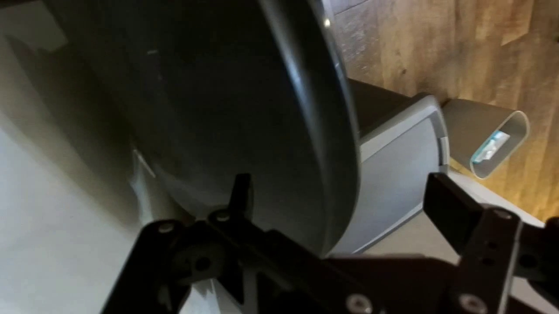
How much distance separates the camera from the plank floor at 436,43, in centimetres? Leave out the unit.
130.1
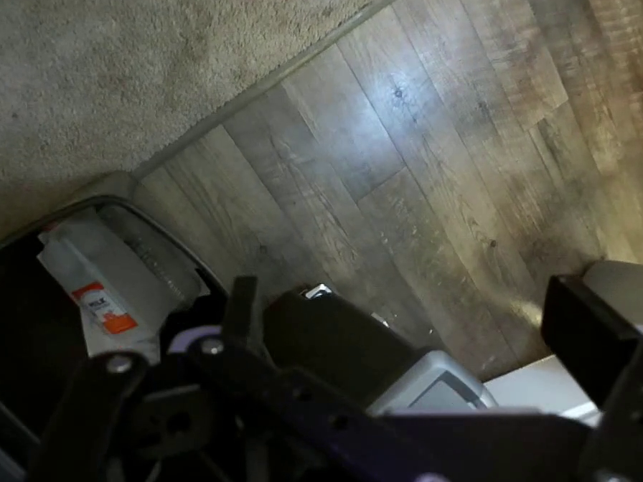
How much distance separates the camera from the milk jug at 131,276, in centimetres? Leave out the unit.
88.1
